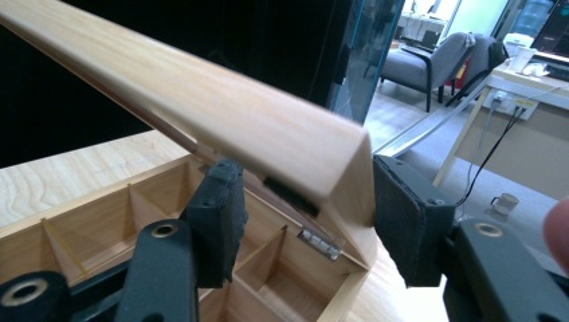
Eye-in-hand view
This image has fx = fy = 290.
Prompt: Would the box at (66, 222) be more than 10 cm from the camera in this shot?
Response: Yes.

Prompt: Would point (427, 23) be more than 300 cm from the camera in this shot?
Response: Yes.

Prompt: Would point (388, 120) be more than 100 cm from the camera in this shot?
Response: Yes.

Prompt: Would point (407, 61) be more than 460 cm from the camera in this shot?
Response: No.

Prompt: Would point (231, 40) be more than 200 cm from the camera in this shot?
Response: No.

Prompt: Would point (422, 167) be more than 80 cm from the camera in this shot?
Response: Yes.

